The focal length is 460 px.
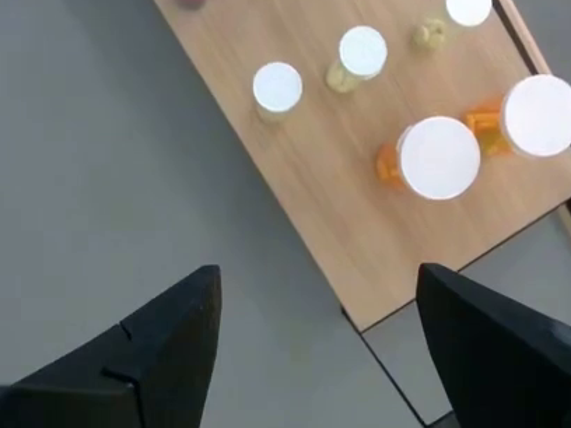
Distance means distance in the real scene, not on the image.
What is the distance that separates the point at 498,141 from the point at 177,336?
0.29 metres

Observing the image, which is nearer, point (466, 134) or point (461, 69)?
point (466, 134)

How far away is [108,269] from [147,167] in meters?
0.08

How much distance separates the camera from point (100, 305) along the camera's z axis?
1.134 ft

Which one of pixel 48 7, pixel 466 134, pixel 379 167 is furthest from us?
pixel 48 7

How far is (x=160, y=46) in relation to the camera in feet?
1.11

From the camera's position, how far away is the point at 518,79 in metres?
0.31

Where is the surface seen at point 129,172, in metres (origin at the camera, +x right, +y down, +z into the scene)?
(-0.117, -0.031, 0.342)

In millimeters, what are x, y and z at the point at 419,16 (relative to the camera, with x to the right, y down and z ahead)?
(90, -134, 306)

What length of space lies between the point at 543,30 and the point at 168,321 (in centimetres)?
126.3

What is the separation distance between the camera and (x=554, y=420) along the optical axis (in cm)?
6.1

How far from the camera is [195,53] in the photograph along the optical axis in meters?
0.30

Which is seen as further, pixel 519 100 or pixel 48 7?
pixel 48 7

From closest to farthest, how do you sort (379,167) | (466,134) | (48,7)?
(466,134) → (379,167) → (48,7)

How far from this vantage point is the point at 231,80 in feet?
0.98

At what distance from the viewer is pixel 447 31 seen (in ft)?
0.98

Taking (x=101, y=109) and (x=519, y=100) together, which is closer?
(x=519, y=100)

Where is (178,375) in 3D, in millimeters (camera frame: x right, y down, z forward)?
(-18, 27, 75)

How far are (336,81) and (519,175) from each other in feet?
0.47

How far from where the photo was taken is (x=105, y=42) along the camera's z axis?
13.25 inches

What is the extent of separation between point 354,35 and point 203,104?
5.54 inches

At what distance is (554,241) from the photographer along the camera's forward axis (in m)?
0.36

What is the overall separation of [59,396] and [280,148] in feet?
0.88
